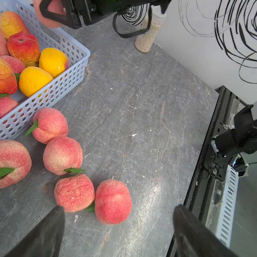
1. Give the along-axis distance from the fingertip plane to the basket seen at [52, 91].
25.2 centimeters
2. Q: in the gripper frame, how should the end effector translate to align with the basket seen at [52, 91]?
14.4 centimeters to the left / 1.7 centimeters up
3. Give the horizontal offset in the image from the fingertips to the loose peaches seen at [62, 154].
9.6 centimeters to the left
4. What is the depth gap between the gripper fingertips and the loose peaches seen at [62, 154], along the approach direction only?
14.0 centimeters
